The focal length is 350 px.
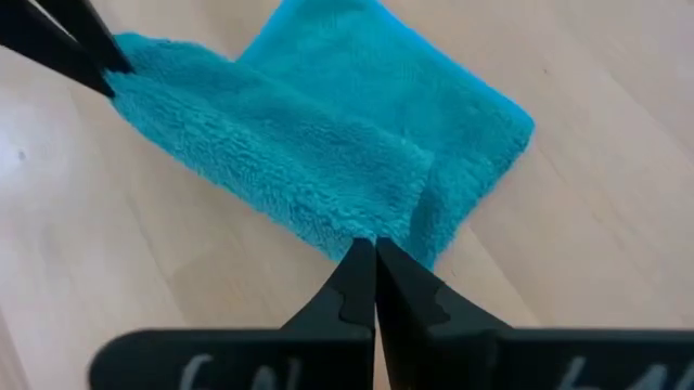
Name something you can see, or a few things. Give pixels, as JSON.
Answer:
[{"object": "teal towel", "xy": [324, 152]}]

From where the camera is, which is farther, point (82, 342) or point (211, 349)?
point (82, 342)

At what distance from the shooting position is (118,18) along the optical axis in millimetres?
211

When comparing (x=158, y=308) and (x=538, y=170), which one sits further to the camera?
(x=158, y=308)

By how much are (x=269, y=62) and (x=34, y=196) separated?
0.525ft

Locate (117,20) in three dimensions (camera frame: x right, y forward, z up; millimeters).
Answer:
(-140, 211, 106)

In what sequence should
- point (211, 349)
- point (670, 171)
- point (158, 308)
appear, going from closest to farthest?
point (211, 349), point (670, 171), point (158, 308)

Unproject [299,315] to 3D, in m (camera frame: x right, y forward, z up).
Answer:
(-0.009, 0.063, -0.021)

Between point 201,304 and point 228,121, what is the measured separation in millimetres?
94

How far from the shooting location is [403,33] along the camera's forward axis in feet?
0.577

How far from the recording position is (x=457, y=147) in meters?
0.161

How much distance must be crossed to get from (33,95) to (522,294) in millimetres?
294

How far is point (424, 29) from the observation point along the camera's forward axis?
17.8 cm

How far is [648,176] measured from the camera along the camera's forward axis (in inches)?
5.98

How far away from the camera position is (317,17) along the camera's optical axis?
183 mm

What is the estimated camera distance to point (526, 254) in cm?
15.6

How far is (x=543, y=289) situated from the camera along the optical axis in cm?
15.3

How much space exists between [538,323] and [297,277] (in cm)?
10.9
